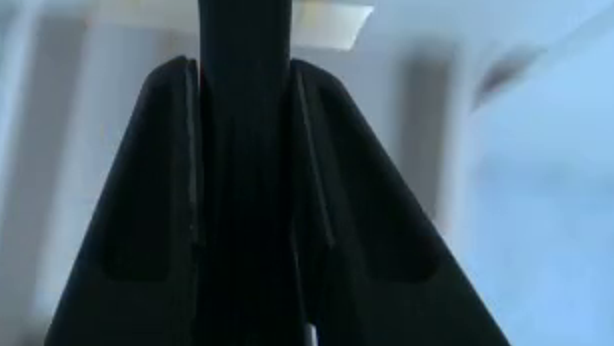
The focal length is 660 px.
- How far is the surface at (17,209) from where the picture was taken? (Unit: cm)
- That's 48.5cm.
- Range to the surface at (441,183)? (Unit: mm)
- 522mm from the camera.
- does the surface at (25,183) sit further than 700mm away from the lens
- No.
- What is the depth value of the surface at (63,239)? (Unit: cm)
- 58.5cm.
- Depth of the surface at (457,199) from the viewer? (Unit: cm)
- I'd estimate 51.3cm.
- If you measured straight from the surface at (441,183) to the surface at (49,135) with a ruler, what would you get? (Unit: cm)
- 32.0cm
